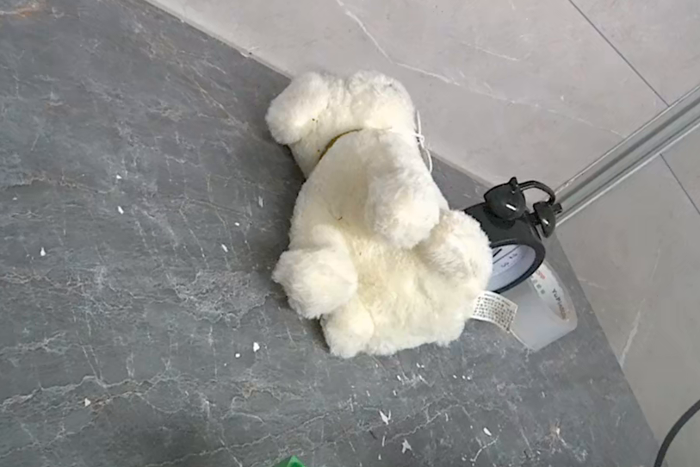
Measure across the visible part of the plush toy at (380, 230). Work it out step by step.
Real size ≈ 21.2 cm
Edge pixels: (374, 73), (385, 353)
Apparent size = √((385 - 374)² + (353 - 73)²) = 280 px
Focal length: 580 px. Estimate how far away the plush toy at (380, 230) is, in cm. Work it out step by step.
Depth = focal length · real size / apparent size = 580 · 21.2 / 280 = 43.9 cm
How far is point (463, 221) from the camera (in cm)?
38.7
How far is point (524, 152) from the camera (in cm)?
85.6
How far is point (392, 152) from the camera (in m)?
0.402
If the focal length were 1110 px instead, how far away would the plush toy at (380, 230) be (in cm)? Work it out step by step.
Depth = focal length · real size / apparent size = 1110 · 21.2 / 280 = 84.0 cm
